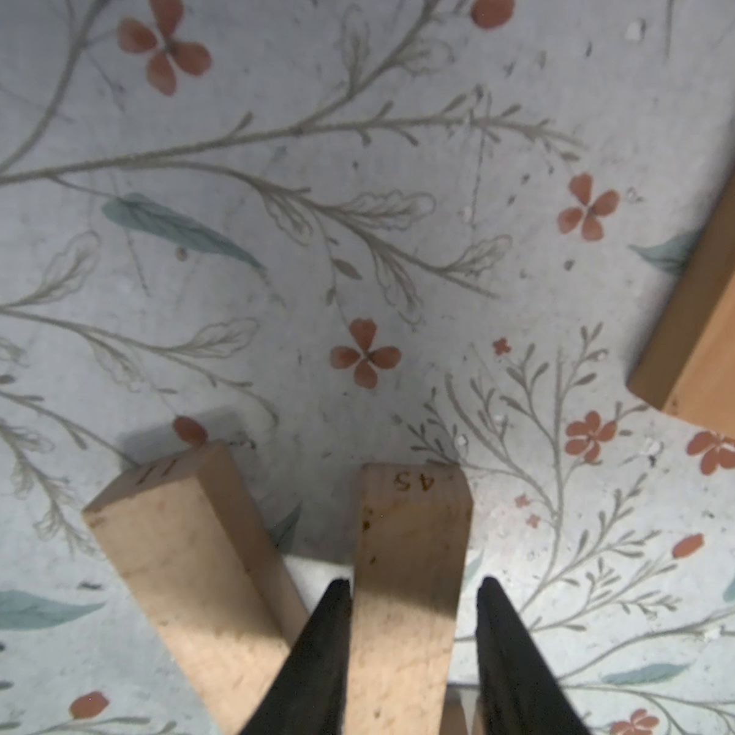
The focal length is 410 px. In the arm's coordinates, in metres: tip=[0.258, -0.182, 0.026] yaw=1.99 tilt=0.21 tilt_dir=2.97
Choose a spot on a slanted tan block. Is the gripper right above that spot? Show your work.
Slanted tan block: at (417, 501)
Going straight down, the gripper lands at: (411, 598)
Offset right in the picture ≈ 0.001 m
Offset up in the picture ≈ 0.028 m
Picture right, in the arm's axes = (cos(yaw), sin(yaw)) = (cos(1.99), sin(1.99)) = (-0.407, 0.913)
Picture up, in the arm's axes = (-sin(yaw), cos(yaw)) = (-0.913, -0.407)
Move = offset right · picture right + offset up · picture up = 0.001 · (-0.407, 0.913) + 0.028 · (-0.913, -0.407) = (-0.026, -0.010) m
New position = tip + move = (0.258, -0.182) + (-0.026, -0.010) = (0.232, -0.192) m
Length of the move = √((-0.026)² + (-0.010)²) = 0.028 m
Lined up (within 0.02 m)? 0.028 ≥ 0.02, so no
